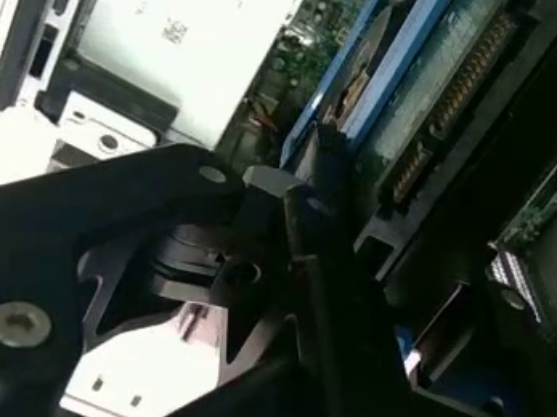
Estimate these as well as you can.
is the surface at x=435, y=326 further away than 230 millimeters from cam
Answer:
No
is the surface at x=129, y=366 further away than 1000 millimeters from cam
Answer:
No
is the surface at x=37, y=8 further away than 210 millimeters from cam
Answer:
Yes
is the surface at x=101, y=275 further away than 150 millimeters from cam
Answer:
No
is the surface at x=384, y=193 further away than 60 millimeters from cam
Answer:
Yes
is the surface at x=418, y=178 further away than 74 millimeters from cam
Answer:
Yes
